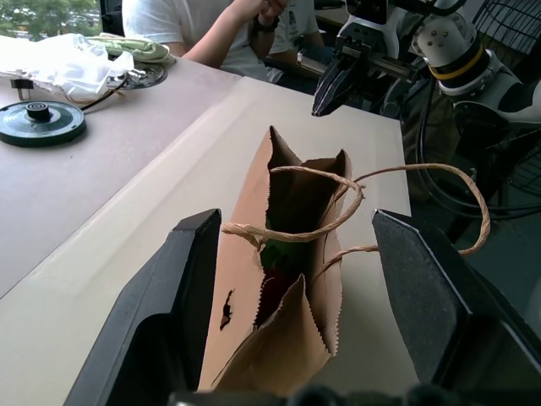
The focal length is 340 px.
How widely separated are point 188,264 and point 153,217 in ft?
1.05

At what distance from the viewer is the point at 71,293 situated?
0.940ft

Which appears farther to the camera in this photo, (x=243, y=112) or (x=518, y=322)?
(x=243, y=112)

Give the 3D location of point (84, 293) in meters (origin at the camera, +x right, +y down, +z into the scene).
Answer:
(-0.160, 0.075, 0.288)

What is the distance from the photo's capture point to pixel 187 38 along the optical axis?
0.94 meters

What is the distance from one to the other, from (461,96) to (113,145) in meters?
0.46

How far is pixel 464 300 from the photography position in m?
0.06

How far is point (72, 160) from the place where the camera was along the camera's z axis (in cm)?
42.4

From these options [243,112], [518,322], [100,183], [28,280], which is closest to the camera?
[518,322]

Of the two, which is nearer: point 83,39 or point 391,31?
point 391,31

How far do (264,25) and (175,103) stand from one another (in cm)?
47.6

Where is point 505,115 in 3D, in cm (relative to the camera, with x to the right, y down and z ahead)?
(27.8, -10.8, 38.6)

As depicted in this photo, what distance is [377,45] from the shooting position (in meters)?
0.30

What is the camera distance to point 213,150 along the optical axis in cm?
48.8

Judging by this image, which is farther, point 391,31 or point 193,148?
point 193,148

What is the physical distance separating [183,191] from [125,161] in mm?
98

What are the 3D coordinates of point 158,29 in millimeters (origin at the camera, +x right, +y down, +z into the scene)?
(-298, -480, 889)

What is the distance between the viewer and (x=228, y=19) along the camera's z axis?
2.733 feet

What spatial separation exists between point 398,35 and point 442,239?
306 mm

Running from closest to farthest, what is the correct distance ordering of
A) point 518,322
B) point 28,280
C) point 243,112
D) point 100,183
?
point 518,322, point 28,280, point 100,183, point 243,112

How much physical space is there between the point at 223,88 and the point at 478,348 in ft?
2.25

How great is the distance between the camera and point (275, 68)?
3.245 feet

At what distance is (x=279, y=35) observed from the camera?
1.04 meters
